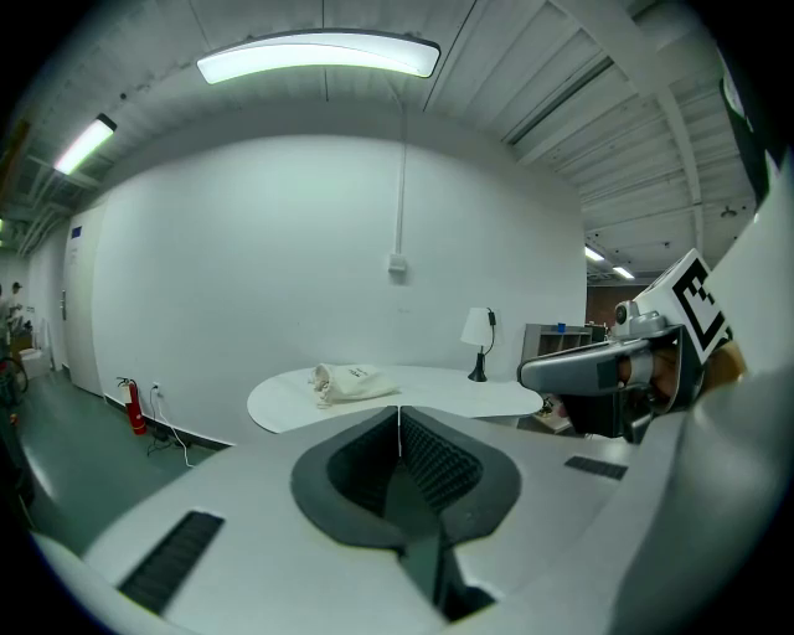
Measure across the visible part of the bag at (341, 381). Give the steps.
True size ≈ 28.4 cm
Endpoints: (312, 387), (382, 375)
Size in the image = √((382 - 312)² + (387 - 375)²) = 71 px
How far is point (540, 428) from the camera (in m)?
0.943
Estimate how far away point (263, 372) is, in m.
0.912
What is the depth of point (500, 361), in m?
1.224
